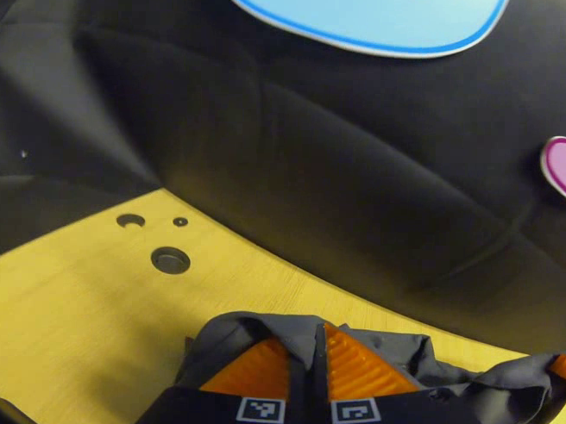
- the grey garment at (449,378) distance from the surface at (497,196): 0.31 meters.
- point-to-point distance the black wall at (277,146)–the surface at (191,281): 0.22 meters.
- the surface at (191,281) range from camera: 0.34 meters.
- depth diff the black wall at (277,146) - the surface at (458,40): 0.14 meters.
